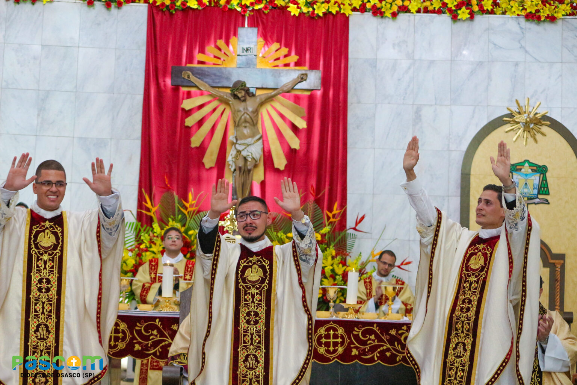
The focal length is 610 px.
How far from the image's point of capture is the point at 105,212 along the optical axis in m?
4.32

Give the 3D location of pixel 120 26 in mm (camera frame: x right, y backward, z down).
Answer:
(-2421, -8820, -2399)

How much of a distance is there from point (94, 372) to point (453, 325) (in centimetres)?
256

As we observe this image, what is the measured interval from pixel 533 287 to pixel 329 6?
5.70m

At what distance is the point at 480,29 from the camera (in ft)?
29.1

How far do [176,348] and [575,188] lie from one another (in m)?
6.53

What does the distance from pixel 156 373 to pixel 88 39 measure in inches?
192

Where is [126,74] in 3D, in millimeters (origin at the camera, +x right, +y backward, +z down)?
(-2335, -8805, -1697)

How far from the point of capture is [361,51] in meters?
8.91

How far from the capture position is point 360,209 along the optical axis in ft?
28.8

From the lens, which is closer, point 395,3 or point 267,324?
point 267,324

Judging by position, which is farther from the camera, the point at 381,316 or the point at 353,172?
the point at 353,172

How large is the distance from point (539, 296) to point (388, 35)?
217 inches

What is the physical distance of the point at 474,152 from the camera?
866 centimetres

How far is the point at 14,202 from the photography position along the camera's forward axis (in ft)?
13.9

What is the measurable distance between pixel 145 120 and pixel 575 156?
607 cm

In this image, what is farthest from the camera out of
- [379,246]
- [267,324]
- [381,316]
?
[379,246]

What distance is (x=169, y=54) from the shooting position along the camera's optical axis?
8727 millimetres

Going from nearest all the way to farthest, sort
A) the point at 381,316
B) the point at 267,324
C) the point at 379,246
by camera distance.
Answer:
the point at 267,324 → the point at 381,316 → the point at 379,246

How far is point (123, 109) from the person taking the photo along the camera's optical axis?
878 cm

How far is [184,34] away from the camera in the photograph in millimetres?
8758

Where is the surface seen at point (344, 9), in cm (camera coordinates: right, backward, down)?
(80, -872, -261)

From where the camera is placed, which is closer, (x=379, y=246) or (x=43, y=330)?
(x=43, y=330)
